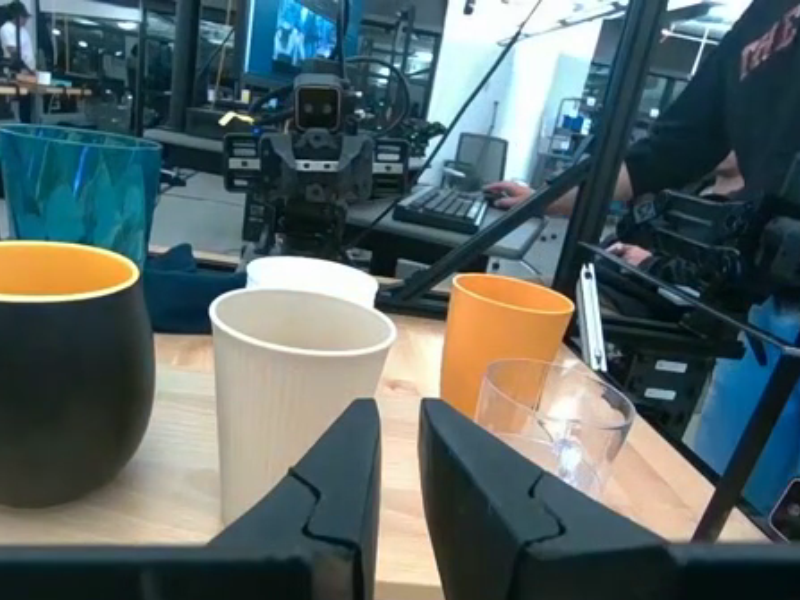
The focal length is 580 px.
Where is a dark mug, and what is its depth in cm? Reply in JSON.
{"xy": [27, 359], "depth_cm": 22.4}
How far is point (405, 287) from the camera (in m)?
0.784
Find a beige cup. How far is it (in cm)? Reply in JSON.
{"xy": [310, 385], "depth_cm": 23.1}
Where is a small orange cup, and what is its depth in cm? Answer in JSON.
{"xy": [509, 316], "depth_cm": 34.3}
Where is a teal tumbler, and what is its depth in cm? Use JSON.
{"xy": [79, 172], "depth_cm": 31.1}
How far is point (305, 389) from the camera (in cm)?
23.1
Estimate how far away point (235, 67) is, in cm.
114.6
